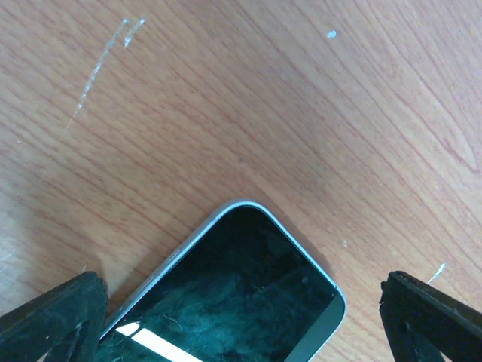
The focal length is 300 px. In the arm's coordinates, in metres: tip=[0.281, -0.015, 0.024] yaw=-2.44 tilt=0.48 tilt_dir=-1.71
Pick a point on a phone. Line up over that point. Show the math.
Phone: at (239, 293)
Spot straight below the gripper: (229, 273)
Offset right in the picture ≈ 0.004 m
Offset up in the picture ≈ -0.009 m
Picture right, in the arm's axes = (cos(yaw), sin(yaw)) = (cos(-2.44), sin(-2.44)) = (-0.764, -0.645)
Picture up, in the arm's axes = (-sin(yaw), cos(yaw)) = (0.645, -0.764)
Move = offset right * picture right + offset up * picture up = 0.004 * (-0.764, -0.645) + (-0.009) * (0.645, -0.764) = (-0.009, 0.004) m
Goal = tip + move = (0.281, -0.015) + (-0.009, 0.004) = (0.272, -0.011) m
Distance to move = sqrt((-0.009)^2 + 0.004^2) = 0.010 m
Lined up to begin with (within 0.02 m)? 0.010 < 0.02, so yes
